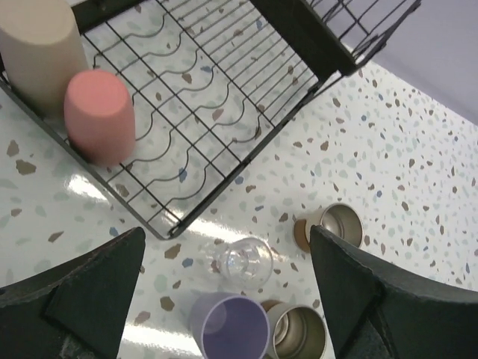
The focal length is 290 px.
(1) If the arm is centered on the tan cup at (339, 218) and needs to be centered on the red-pink cup at (98, 105), does it move right or left in the camera view?
A) right B) left
Solution: B
(2) Suppose a leash fixed at the camera lets a toy go as far as the tan cup at (339, 218) at most. Could the toy get to the red-pink cup at (98, 105)?
A) no B) yes
Solution: B
(3) If a sensor reports each object's distance from the lens in meters, which reading would be higher, the red-pink cup at (98, 105) or the tan cup at (339, 218)?
A) the tan cup B) the red-pink cup
Solution: A
(4) To come at the tan cup at (339, 218) from its side facing the gripper, should you approach it from its right or left, in the camera's view?
A) right B) left
Solution: B
(5) Sweeping your eyes across from the right edge, would the red-pink cup at (98, 105) be seen before or after the midpoint?
A) before B) after
Solution: B
